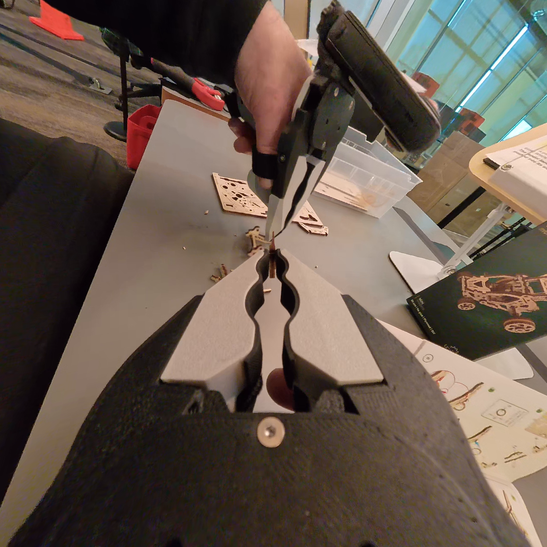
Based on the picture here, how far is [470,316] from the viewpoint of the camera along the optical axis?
0.256 m

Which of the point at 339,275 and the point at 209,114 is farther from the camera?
the point at 209,114

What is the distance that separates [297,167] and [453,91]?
6507 mm

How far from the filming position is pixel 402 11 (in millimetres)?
3579

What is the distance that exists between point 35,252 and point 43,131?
5.638ft

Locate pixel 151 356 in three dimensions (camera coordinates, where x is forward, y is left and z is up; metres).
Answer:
(0.069, 0.037, -0.025)

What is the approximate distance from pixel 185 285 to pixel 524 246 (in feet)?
1.121

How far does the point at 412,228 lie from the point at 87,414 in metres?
0.646

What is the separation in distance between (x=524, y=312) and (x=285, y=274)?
26.9cm

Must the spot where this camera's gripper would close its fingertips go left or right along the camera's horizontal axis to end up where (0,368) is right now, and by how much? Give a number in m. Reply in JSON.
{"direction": "left", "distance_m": 0.144}

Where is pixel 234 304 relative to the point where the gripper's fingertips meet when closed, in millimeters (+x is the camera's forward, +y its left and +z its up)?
(-63, 16, -27)

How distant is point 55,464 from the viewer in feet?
0.349

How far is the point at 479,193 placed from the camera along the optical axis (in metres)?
1.503

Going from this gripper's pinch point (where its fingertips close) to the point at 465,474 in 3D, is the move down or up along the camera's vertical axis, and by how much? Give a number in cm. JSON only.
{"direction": "down", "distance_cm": 5.6}

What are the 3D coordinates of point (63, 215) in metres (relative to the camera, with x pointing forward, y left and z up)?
(0.196, 0.179, 0.050)

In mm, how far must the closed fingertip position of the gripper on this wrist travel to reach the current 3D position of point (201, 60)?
177

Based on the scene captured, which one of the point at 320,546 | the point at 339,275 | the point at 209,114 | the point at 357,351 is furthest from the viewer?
the point at 209,114

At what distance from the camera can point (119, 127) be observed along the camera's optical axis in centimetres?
154.8

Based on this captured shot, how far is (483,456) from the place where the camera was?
18.3 centimetres

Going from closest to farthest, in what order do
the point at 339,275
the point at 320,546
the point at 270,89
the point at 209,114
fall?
the point at 320,546 → the point at 270,89 → the point at 339,275 → the point at 209,114

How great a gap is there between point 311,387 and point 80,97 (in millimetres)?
2490

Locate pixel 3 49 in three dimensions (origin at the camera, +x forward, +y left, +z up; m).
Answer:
(1.649, 1.942, 1.612)

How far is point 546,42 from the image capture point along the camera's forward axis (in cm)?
388.2

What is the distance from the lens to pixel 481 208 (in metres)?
3.186

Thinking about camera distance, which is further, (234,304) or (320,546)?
(234,304)

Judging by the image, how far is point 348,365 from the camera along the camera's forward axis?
68 millimetres

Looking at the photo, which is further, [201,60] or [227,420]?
[201,60]
